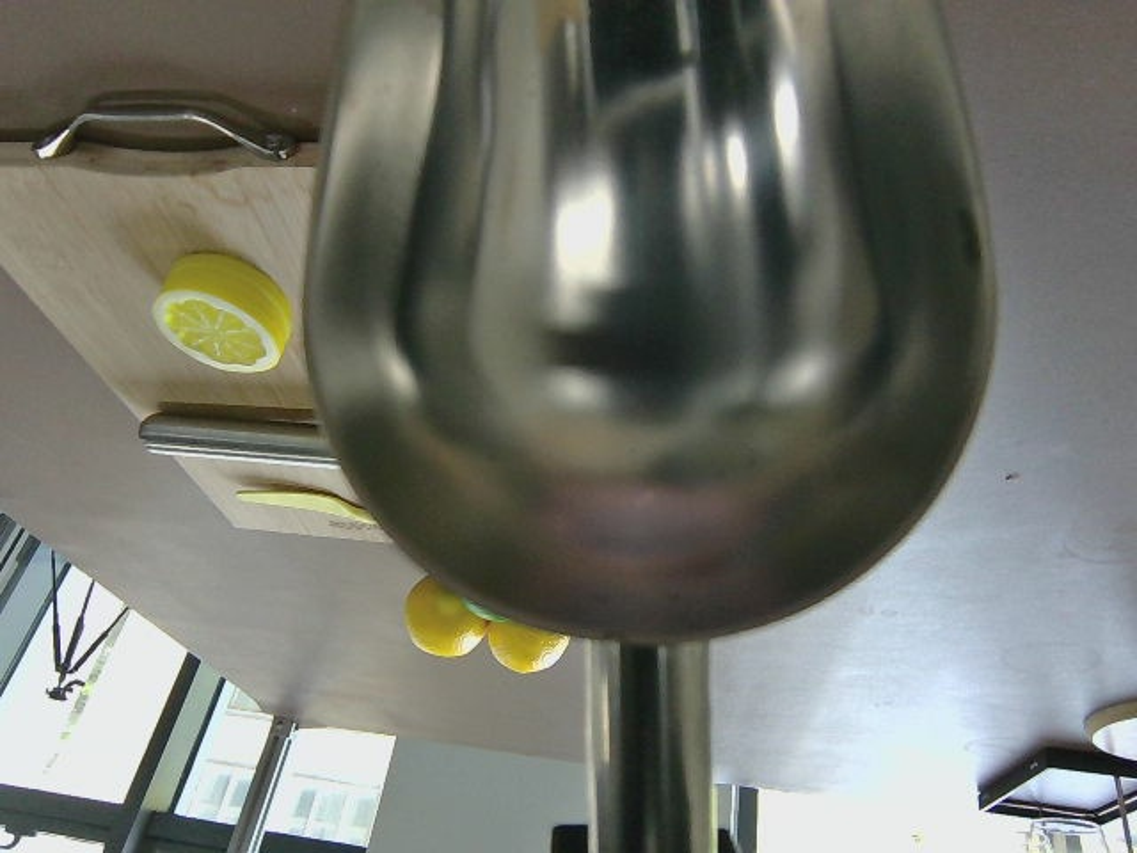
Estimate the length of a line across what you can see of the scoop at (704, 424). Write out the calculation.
True span ≈ 9.8 cm
Edges: (325, 424), (970, 424)
Span in the image = 970 - 325 = 645 px
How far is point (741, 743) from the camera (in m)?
0.921
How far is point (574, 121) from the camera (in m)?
0.102
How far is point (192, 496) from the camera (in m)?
0.622
